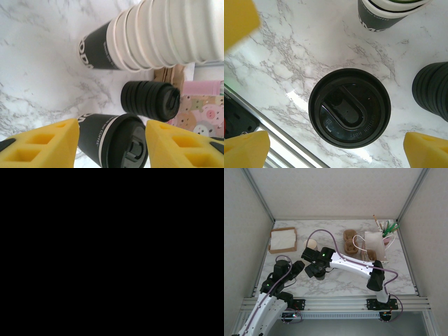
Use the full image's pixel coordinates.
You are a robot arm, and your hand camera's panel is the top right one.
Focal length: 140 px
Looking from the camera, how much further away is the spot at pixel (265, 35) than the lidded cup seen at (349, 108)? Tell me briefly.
Just about 124 millimetres.
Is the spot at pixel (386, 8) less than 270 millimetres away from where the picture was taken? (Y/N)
Y
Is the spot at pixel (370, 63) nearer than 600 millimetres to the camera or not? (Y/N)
Y
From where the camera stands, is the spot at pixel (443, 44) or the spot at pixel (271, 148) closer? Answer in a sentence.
The spot at pixel (443, 44) is nearer.
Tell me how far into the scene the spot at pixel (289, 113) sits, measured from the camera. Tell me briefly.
Roughly 270 millimetres.
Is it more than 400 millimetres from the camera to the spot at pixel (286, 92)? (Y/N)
N
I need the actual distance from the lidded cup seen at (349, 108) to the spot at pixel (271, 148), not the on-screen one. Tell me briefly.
Best guess: 232 millimetres.
